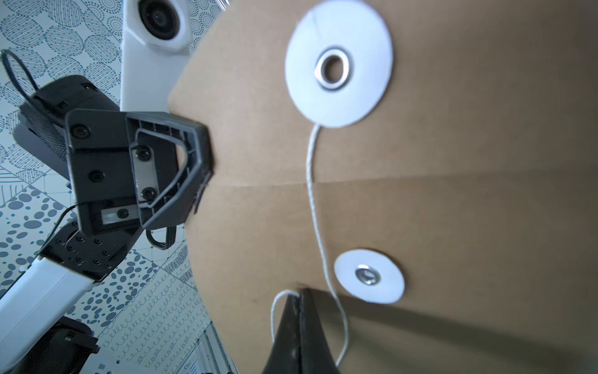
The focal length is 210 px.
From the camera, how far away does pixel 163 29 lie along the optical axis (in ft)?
0.434

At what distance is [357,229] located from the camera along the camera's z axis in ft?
0.204

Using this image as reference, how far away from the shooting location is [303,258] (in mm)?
77

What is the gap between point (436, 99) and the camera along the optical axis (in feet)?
0.143

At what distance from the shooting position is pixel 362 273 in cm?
6.7

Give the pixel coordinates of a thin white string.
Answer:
(310, 181)

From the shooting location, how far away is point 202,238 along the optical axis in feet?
0.374

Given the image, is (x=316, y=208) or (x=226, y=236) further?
(x=226, y=236)

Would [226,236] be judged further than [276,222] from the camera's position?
Yes

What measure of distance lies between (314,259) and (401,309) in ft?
0.101

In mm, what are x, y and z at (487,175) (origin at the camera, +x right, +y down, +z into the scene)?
(40, -1, 44)

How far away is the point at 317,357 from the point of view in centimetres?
6.1

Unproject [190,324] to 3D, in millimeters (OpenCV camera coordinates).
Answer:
(-345, 431, 683)

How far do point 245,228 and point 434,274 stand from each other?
67 millimetres

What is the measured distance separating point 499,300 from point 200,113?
0.365 ft

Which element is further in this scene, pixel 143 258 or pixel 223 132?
pixel 143 258

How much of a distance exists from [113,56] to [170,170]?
0.624 metres

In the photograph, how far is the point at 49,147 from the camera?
170 mm
